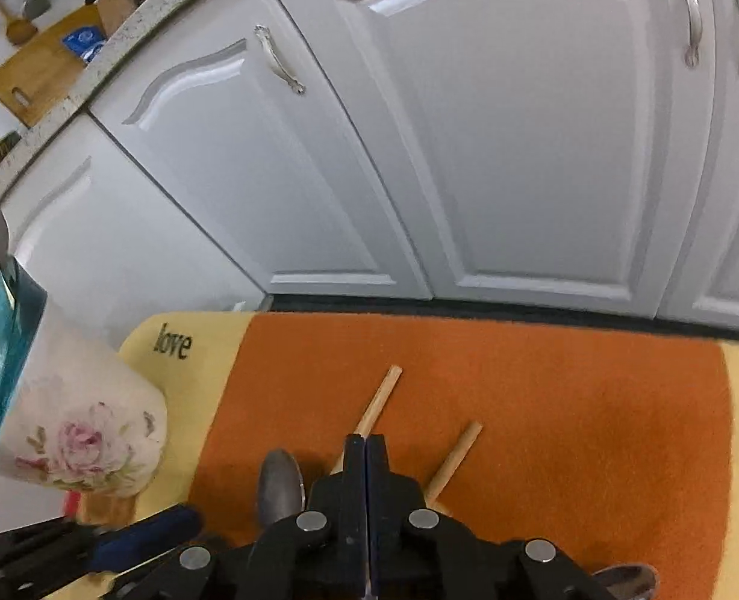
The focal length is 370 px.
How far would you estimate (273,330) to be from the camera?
0.214 metres

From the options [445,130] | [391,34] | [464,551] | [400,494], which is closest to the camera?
[464,551]

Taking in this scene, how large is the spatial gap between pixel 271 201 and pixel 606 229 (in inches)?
21.25

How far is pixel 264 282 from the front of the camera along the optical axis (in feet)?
2.966

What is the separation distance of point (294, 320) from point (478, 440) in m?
0.124

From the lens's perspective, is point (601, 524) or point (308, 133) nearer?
point (601, 524)

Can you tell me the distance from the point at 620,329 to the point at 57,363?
2.485ft

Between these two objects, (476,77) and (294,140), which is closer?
(476,77)

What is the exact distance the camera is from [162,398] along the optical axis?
0.718ft

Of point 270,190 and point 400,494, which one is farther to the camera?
point 270,190

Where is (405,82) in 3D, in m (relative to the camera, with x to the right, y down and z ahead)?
(0.042, -0.250, 0.369)

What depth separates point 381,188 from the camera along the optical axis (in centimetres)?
53.0

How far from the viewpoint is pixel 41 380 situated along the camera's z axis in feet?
0.404

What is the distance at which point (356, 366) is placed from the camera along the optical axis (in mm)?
178

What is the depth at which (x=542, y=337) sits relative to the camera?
0.489ft

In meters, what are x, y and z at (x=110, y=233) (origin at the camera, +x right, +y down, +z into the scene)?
(-0.477, -0.143, 0.564)

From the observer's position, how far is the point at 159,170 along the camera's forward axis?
606 mm

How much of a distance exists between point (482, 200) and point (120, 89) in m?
0.592

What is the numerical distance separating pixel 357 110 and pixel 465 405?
1.306ft

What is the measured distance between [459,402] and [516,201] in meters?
0.401

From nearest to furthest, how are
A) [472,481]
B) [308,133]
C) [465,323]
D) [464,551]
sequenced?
1. [464,551]
2. [472,481]
3. [465,323]
4. [308,133]

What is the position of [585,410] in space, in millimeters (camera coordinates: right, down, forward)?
(86, 41, 124)

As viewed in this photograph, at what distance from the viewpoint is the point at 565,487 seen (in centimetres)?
11.1
